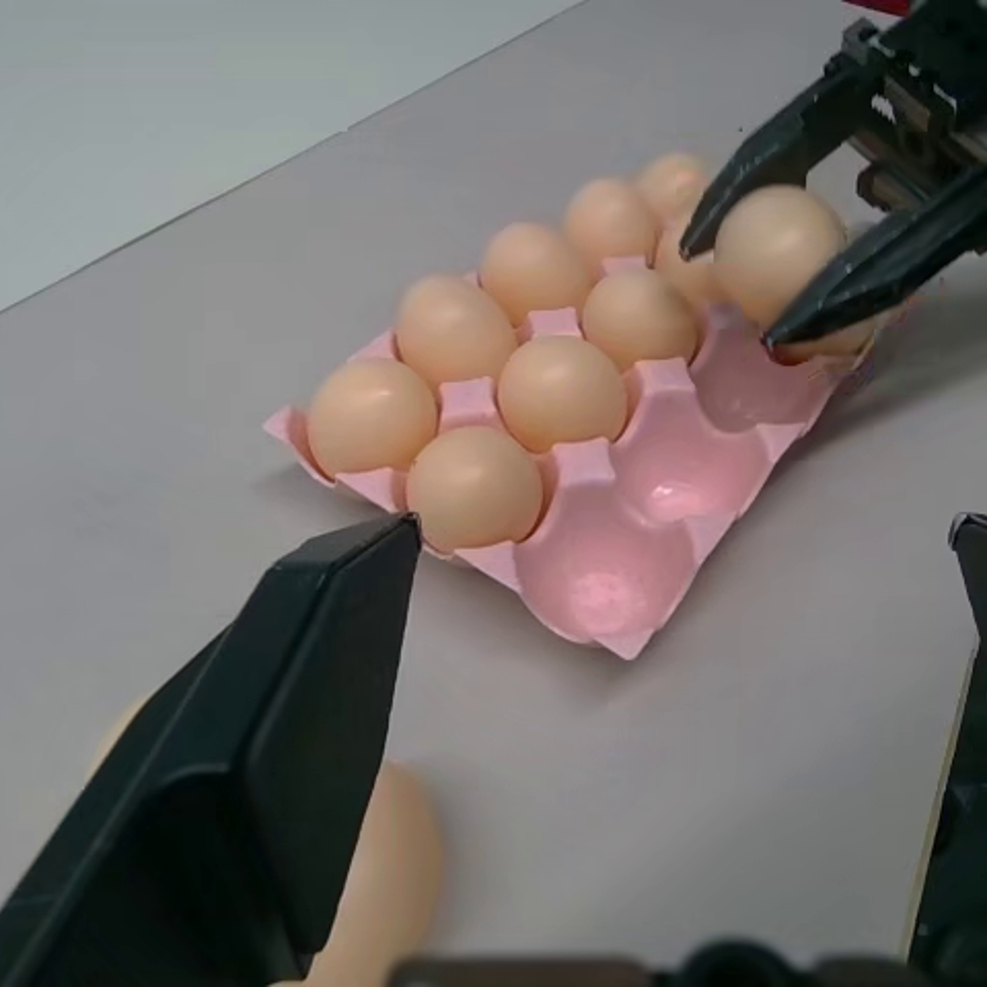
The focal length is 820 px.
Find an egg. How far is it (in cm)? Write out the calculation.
Location: (562, 391)
Edge pixels: (498, 402), (621, 380)
Apparent size = sqrt((621 - 498)^2 + (402 - 380)^2) = 125 px
Real size: about 3.9 cm
Depth = focal length * real size / apparent size = 820 * 3.9 / 125 = 25.6 cm
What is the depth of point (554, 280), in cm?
28.5
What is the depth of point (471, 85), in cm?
46.6
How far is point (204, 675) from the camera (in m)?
0.066
